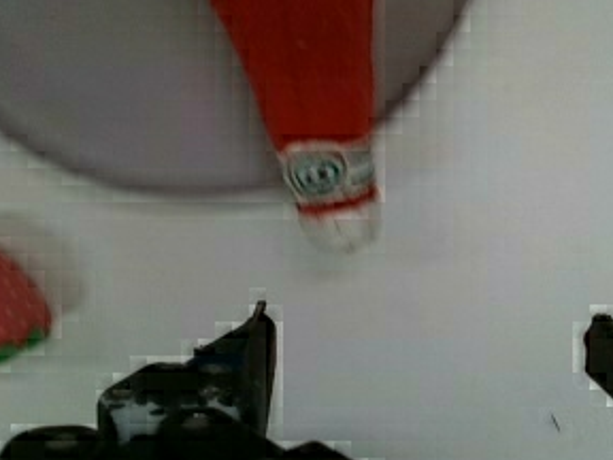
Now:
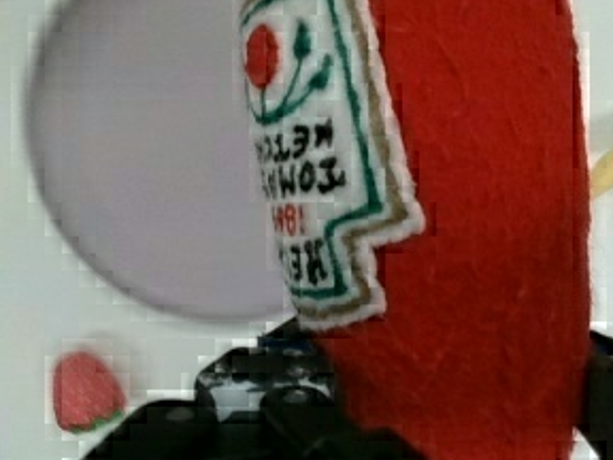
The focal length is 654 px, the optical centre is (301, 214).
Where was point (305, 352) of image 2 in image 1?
on the gripper
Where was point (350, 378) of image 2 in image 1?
moved
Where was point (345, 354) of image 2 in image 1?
moved
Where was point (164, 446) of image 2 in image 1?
on the gripper
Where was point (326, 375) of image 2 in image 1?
on the gripper
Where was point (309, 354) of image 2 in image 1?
on the gripper
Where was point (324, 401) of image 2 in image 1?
on the gripper
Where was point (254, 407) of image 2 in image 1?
on the gripper
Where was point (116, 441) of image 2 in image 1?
on the gripper
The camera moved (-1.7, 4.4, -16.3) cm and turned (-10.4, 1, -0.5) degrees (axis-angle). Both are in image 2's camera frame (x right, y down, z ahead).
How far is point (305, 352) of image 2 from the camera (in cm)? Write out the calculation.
Match in image 1: it moves with the camera, so can't triangulate
Depth by eye ≈ 13.1 cm
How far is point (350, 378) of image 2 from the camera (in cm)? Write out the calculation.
Match in image 1: it moved, so can't triangulate
Depth by eye ≈ 13.0 cm
